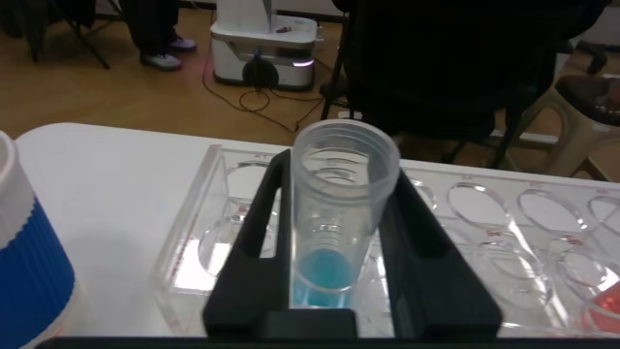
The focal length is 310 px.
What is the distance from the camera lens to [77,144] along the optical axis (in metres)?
0.258

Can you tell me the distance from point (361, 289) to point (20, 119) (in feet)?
6.000

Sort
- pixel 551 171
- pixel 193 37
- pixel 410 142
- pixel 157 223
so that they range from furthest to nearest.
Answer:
pixel 193 37, pixel 410 142, pixel 551 171, pixel 157 223

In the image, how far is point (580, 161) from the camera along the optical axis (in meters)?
1.016

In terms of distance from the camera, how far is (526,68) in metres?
0.704

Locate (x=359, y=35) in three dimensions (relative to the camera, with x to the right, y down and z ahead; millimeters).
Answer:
(138, -344, 778)

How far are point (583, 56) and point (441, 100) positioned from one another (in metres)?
2.816

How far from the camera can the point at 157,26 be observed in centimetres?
173.7

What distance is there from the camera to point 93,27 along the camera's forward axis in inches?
87.04

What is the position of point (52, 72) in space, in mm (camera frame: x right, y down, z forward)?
(-1406, -565, 1729)

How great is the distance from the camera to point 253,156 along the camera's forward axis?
0.159m

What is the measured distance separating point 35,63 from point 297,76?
1.518 metres

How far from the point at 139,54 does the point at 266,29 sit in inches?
32.17

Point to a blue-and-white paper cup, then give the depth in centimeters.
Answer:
(29, 267), 13.0 centimeters

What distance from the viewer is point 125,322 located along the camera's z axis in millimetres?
160

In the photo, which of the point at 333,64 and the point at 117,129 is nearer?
the point at 117,129

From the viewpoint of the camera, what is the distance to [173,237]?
0.116 metres

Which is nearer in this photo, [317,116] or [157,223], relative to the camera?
[157,223]
